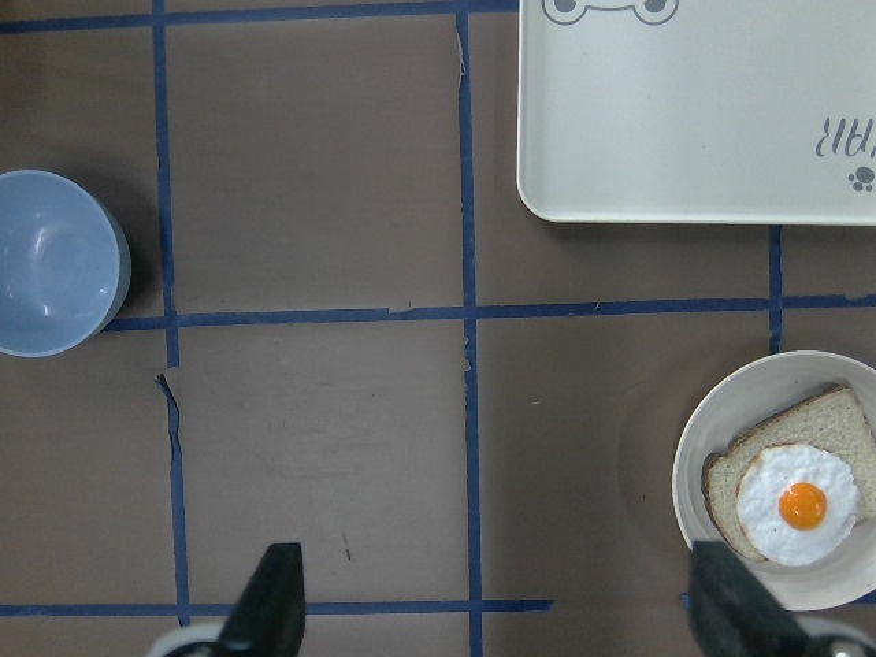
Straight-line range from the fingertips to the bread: 16.8 inches.
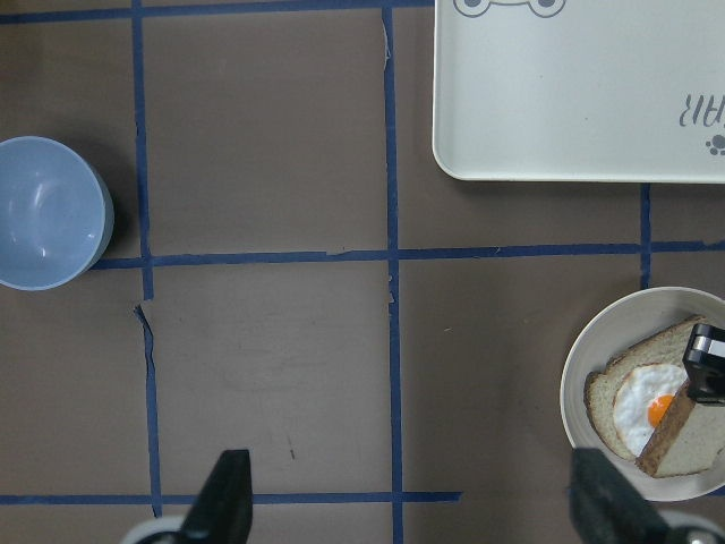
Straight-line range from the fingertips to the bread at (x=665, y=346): 16.5 inches.
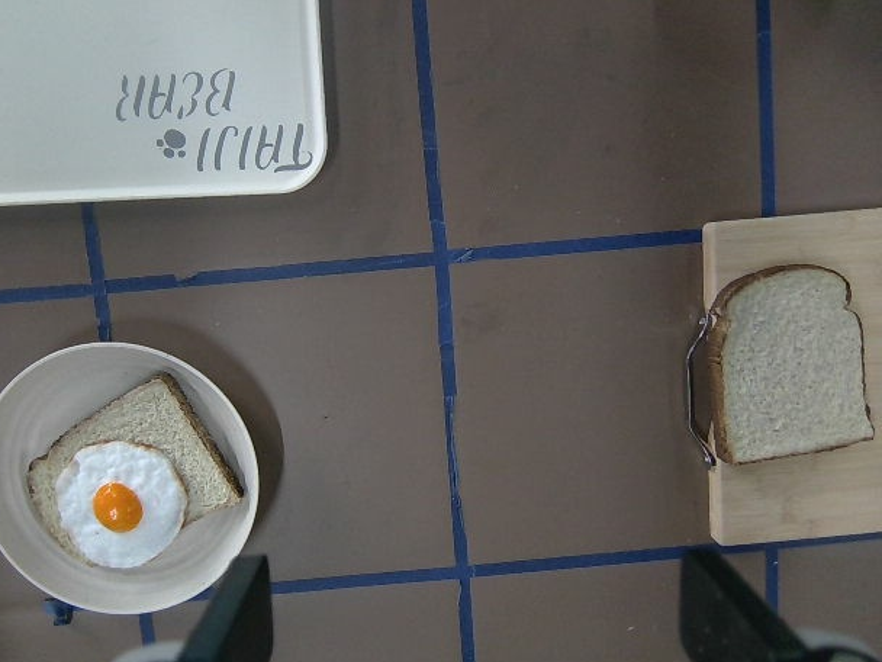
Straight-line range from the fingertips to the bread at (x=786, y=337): 15.4 inches.
